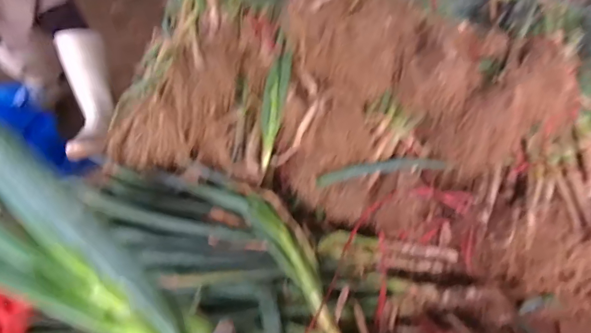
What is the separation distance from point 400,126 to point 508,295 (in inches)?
18.23

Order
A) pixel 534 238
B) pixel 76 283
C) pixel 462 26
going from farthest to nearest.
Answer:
pixel 462 26, pixel 534 238, pixel 76 283

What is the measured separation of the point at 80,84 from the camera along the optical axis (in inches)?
46.83

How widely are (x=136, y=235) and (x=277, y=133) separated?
0.393 m

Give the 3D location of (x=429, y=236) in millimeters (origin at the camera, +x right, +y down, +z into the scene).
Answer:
(321, 167, 956)

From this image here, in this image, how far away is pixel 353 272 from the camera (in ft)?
2.741

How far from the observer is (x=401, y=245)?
940mm

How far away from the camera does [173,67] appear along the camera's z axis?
101.1 cm

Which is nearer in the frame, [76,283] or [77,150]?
[76,283]

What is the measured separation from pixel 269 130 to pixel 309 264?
342mm

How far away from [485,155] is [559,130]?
0.184 meters

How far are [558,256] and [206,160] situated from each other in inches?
31.70

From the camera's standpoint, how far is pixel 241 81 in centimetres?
103.6

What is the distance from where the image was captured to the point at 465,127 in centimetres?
92.6

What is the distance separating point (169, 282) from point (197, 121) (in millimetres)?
477

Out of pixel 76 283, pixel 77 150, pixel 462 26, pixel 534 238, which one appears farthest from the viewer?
pixel 77 150

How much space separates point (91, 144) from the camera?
1168 millimetres

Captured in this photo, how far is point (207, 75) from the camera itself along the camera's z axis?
3.296ft

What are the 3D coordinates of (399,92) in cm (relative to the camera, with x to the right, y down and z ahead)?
(26.6, -18.9, 102.8)

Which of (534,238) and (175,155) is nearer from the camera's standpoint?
(534,238)

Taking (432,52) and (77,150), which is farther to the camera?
(77,150)

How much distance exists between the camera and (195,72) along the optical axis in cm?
99.5

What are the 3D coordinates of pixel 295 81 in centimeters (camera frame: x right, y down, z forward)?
(0.1, -21.6, 102.3)
